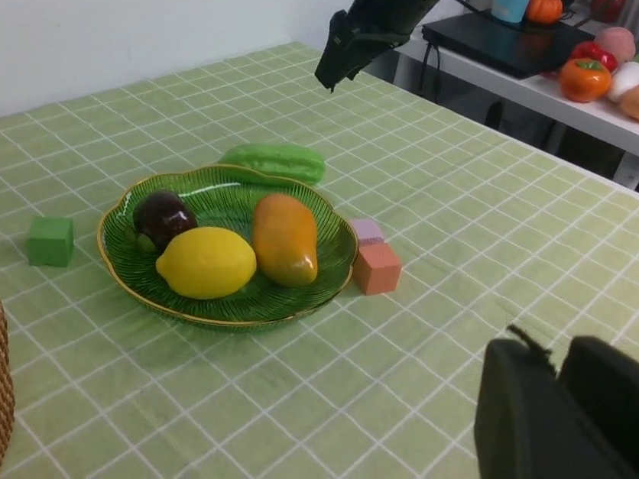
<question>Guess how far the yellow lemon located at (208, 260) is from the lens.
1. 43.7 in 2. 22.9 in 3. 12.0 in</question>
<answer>2.</answer>
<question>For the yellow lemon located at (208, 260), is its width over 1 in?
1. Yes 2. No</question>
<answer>1.</answer>
